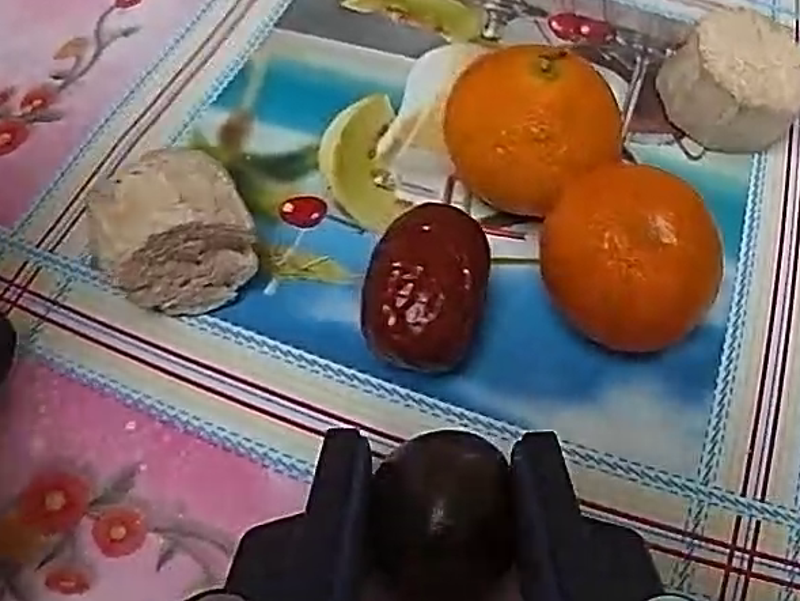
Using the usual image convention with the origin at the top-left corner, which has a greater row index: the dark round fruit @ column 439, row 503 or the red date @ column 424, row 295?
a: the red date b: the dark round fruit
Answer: b
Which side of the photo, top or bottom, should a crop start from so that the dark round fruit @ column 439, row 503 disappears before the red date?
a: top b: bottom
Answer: b
